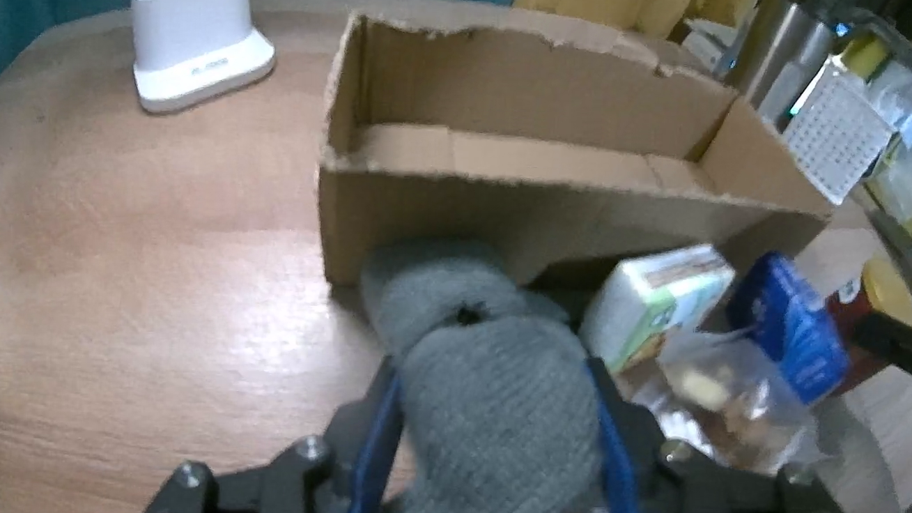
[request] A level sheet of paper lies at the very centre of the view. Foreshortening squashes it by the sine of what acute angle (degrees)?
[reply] 51
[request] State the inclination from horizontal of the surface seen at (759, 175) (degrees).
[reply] 89
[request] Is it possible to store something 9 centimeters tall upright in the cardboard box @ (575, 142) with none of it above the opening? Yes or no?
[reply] no
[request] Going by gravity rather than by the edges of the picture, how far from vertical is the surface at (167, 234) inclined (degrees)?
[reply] 90
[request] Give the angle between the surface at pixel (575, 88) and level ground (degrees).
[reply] 87
